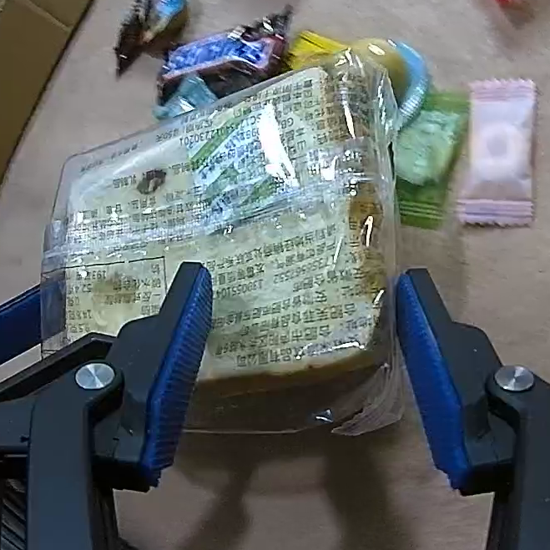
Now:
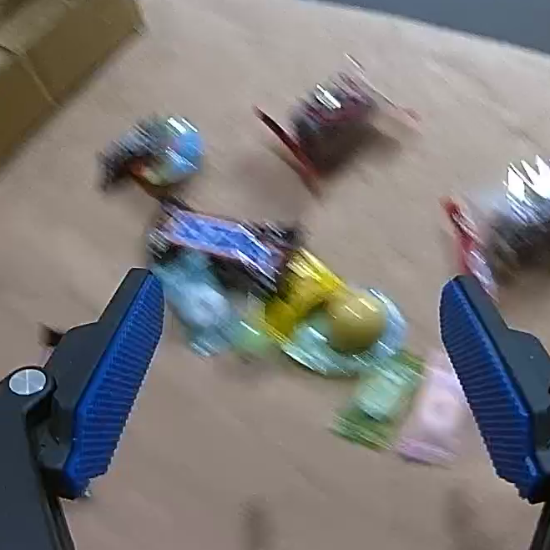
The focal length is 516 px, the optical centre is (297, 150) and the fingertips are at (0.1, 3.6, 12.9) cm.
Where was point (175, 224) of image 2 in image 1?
[172, 63]
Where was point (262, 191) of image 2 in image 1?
out of view
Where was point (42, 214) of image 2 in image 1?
[73, 122]
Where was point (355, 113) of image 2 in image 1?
out of view
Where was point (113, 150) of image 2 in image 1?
[118, 36]
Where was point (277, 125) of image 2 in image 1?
out of view
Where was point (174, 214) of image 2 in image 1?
[171, 57]
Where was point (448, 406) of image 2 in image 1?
[507, 140]
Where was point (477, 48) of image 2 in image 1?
out of view
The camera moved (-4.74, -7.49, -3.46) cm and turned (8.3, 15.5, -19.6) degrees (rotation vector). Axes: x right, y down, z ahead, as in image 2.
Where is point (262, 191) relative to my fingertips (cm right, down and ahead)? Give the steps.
Same point in image 1: out of view, so can't triangulate
Depth by eye ≈ 27.9 cm
Right of the camera = (x - centre x) · depth / focal length = (262 - 297) · 27.9 / 516 = -1.9 cm
Down from the camera = (y - centre y) · depth / focal length = (191 - 150) · 27.9 / 516 = 2.2 cm
From the fingertips = (right, down, depth) - fingertips = (-1.9, 2.2, 27.9) - (0.1, 3.6, 12.9) = (-2.0, -1.4, 15.0) cm
Between the fingers? no
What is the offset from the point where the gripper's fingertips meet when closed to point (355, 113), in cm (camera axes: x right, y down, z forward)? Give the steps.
Same point in image 1: out of view, so can't triangulate
Depth by eye ≈ 27.0 cm
Right of the camera = (x - centre x) · depth / focal length = (355 - 297) · 27.0 / 516 = 3.0 cm
Down from the camera = (y - centre y) · depth / focal length = (113 - 150) · 27.0 / 516 = -1.9 cm
From the fingertips = (right, down, depth) - fingertips = (3.0, -1.9, 27.0) - (0.1, 3.6, 12.9) = (2.9, -5.5, 14.1) cm
Between the fingers? no
